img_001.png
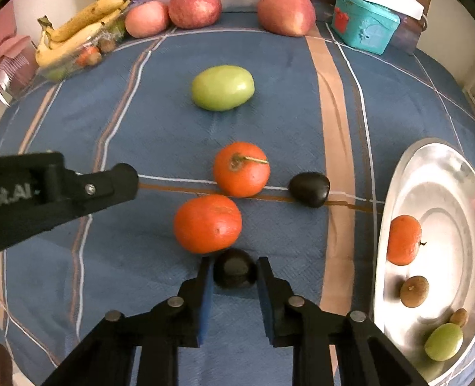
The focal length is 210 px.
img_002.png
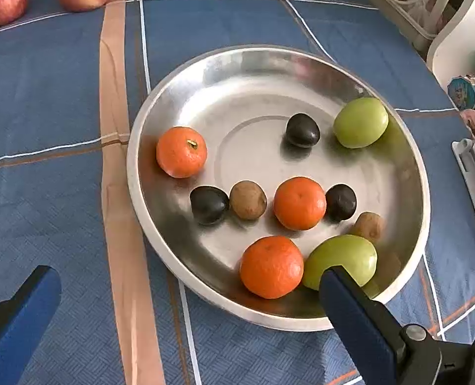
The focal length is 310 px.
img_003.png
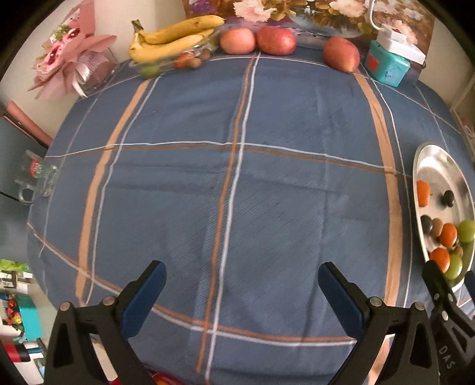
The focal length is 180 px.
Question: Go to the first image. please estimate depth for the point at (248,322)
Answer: 116 mm

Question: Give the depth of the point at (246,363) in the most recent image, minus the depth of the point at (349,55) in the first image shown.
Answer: -47 mm

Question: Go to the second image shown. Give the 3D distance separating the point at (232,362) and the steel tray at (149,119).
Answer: 174 mm

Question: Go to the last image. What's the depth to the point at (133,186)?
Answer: 215 mm

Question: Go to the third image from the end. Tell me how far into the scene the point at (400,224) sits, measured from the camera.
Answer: 106 mm

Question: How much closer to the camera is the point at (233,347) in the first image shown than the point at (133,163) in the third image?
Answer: 116 mm

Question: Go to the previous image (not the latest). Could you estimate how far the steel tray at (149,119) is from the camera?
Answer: 205 mm

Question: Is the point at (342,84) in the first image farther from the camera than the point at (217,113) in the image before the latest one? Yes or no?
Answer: no

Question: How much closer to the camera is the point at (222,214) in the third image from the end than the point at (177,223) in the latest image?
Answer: 82 mm

